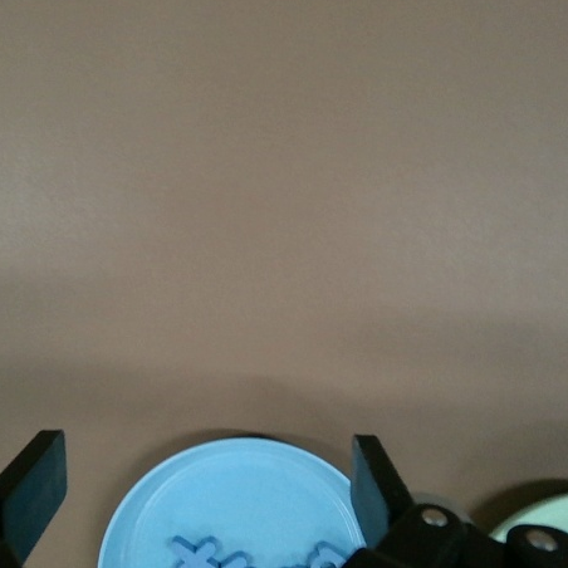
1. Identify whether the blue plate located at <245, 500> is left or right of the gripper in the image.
Right.
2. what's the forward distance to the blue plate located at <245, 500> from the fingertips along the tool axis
168 mm.
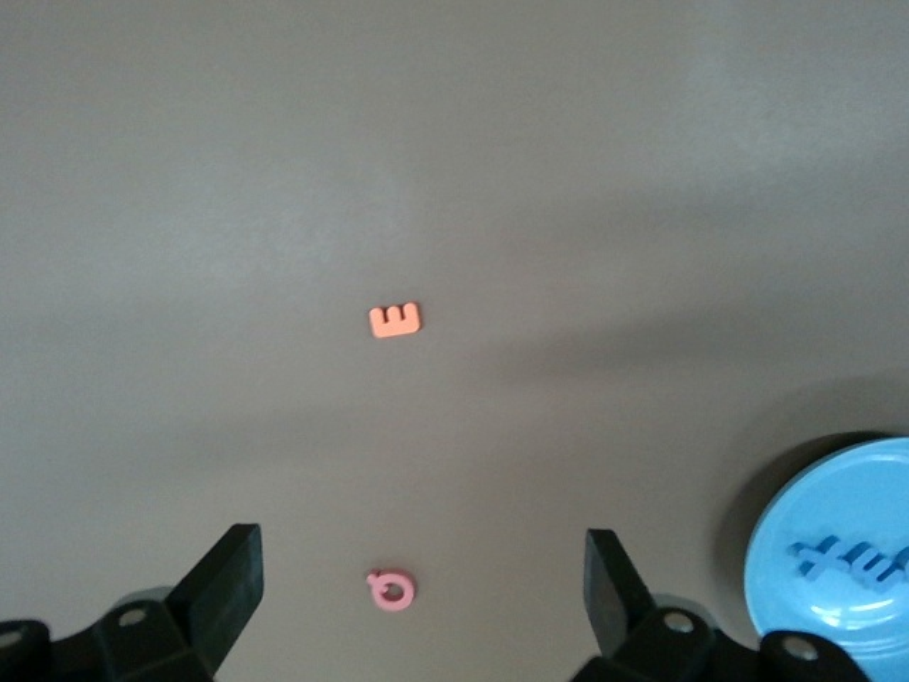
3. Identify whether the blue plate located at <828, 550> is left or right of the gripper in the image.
Right.
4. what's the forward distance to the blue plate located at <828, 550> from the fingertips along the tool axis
220 mm.
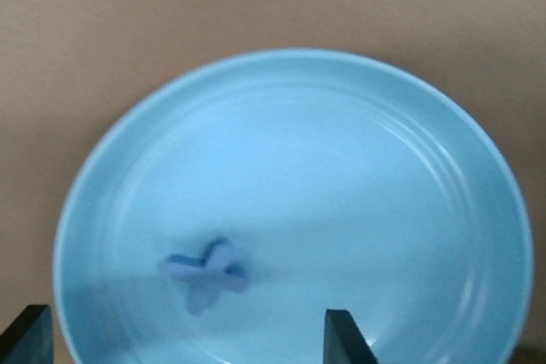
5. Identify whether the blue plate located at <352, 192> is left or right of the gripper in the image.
Right.
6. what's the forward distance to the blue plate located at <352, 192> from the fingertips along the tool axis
46 mm.
